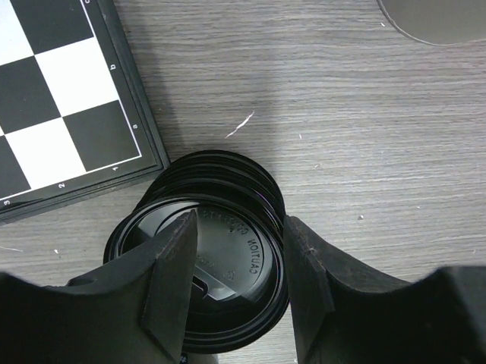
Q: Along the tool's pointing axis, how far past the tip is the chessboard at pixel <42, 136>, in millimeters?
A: Estimated 63 mm.
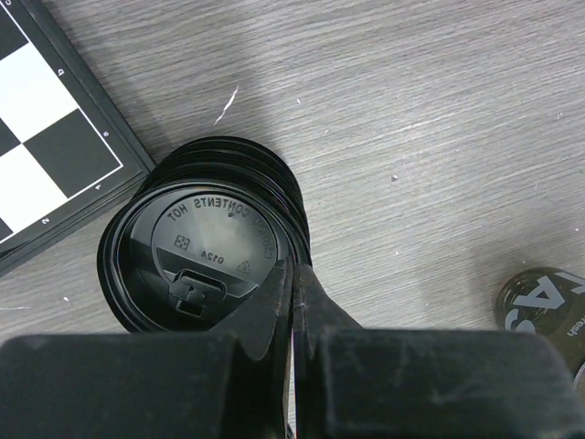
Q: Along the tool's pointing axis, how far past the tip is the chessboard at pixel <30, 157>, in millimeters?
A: Estimated 75 mm.
